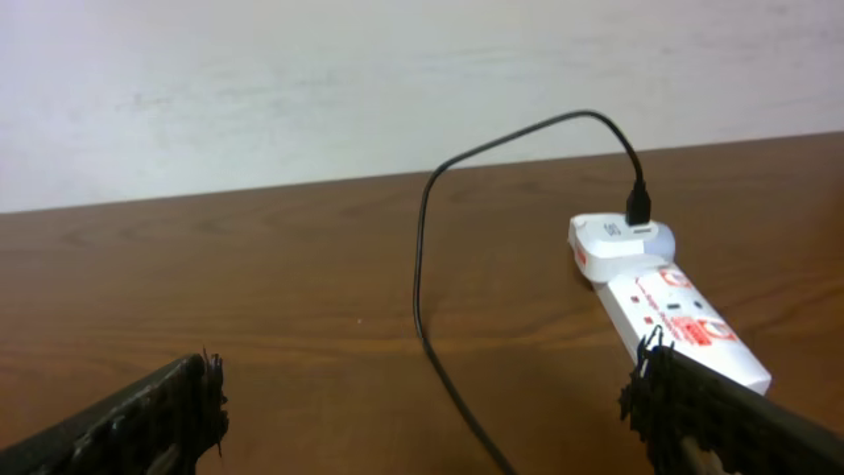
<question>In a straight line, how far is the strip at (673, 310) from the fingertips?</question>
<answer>27.5 centimetres</answer>
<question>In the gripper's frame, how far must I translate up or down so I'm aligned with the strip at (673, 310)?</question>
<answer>down: 10.2 centimetres</answer>
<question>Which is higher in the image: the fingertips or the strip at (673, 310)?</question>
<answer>the strip at (673, 310)</answer>
